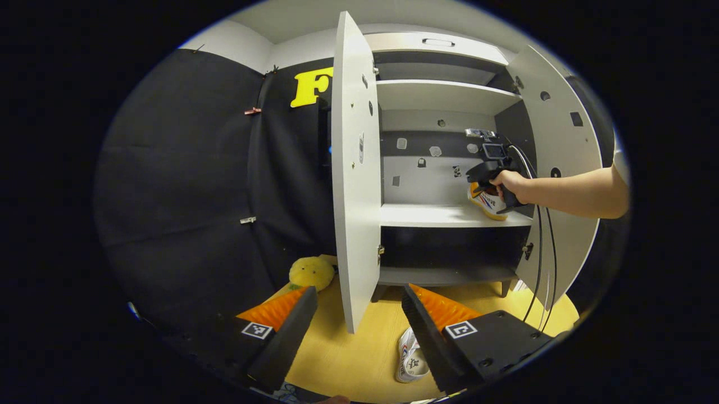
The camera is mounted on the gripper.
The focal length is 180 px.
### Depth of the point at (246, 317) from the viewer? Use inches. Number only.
3.0

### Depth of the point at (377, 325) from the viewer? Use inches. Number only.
15.9

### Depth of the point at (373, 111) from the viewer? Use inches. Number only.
13.9

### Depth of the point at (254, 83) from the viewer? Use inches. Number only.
29.8

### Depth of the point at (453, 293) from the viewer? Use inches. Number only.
19.7

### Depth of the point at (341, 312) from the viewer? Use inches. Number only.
18.5

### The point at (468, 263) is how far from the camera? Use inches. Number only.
19.4

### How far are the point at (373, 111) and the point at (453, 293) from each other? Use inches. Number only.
26.8

